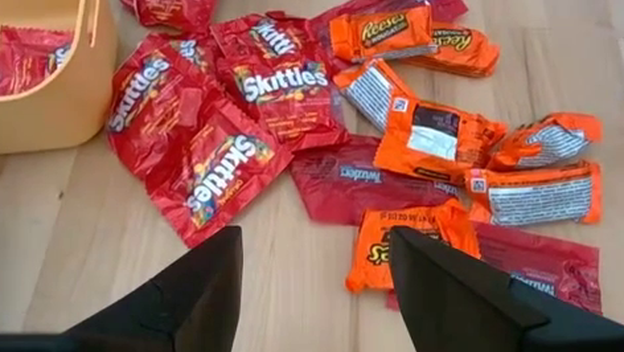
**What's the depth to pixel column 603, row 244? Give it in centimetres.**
26.4 cm

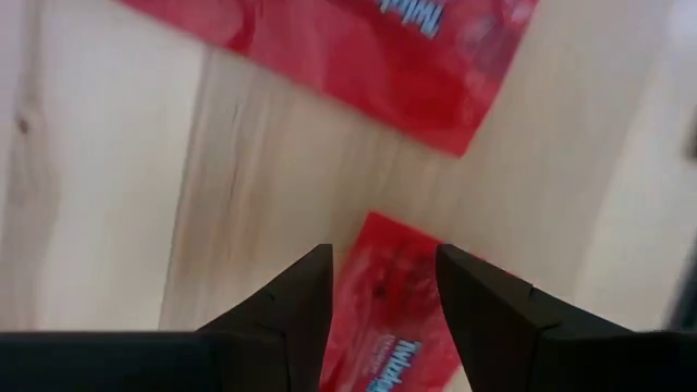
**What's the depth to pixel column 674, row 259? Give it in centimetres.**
13.5 cm

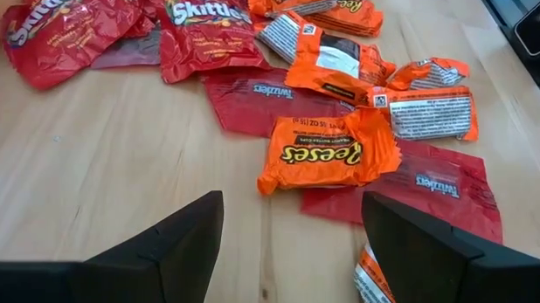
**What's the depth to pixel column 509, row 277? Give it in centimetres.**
4.8 cm

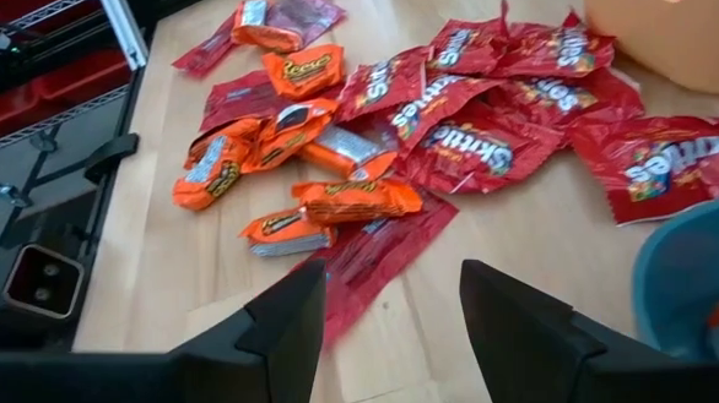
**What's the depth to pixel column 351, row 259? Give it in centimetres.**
22.6 cm

